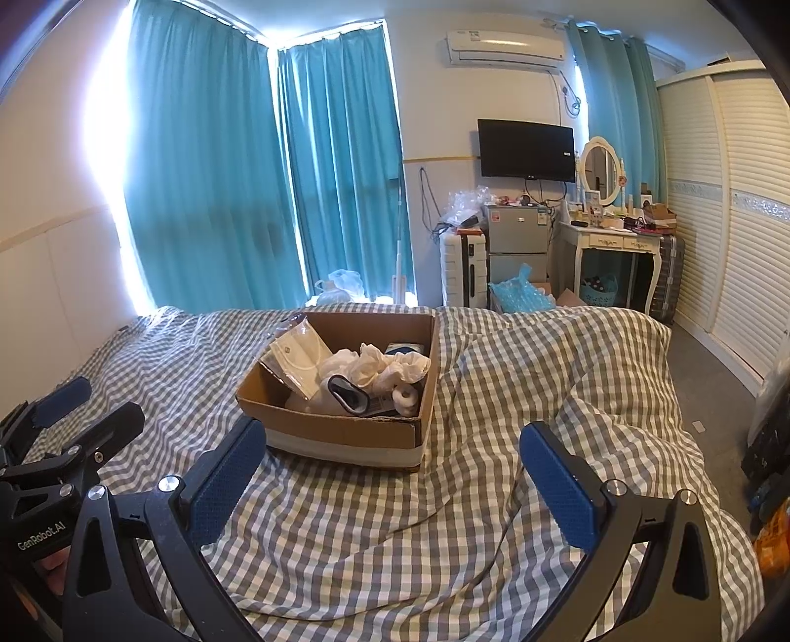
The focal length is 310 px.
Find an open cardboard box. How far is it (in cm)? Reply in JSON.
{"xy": [340, 435], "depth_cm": 30.4}
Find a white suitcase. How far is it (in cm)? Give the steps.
Location: (461, 268)
Opposite edges: (441, 270), (487, 268)
Apparent size = sqrt((487 - 441)^2 + (270 - 268)^2) = 46 px
Real size: about 28.6 cm
Distance = focal length * real size / apparent size = 310 * 28.6 / 46 = 192.7 cm
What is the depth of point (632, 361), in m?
0.32
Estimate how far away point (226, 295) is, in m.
1.53
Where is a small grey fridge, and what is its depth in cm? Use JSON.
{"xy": [515, 241], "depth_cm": 173.2}
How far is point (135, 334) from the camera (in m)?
0.76
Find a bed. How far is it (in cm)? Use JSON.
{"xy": [518, 405], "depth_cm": 37.9}
